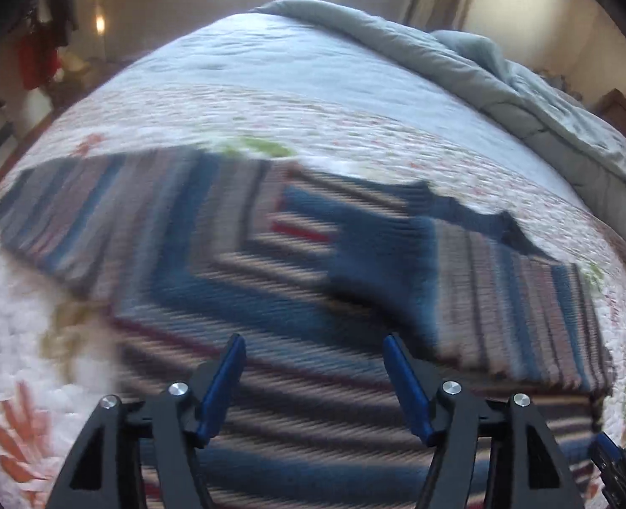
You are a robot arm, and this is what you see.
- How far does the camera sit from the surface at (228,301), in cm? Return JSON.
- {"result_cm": 16.0}
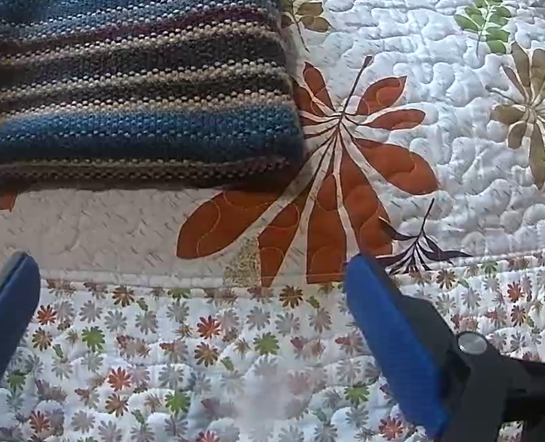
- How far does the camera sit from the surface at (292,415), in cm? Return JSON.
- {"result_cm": 22.6}
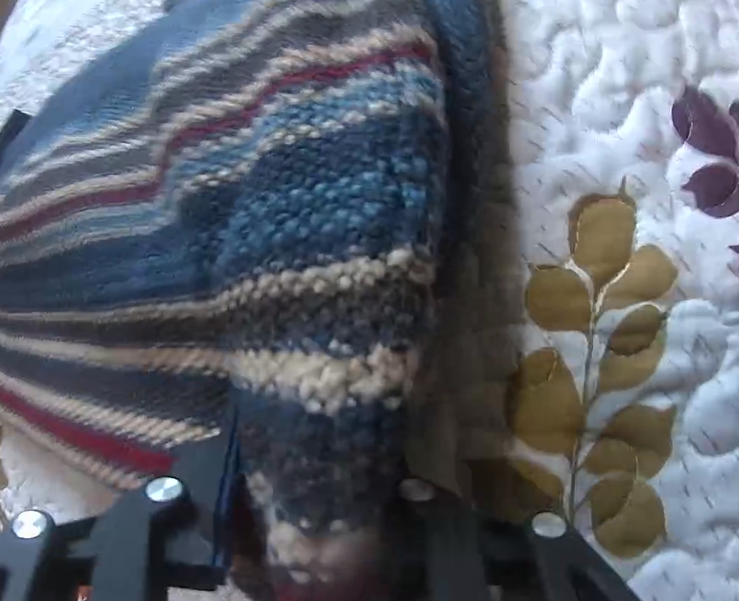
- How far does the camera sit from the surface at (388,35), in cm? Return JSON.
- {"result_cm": 10.7}
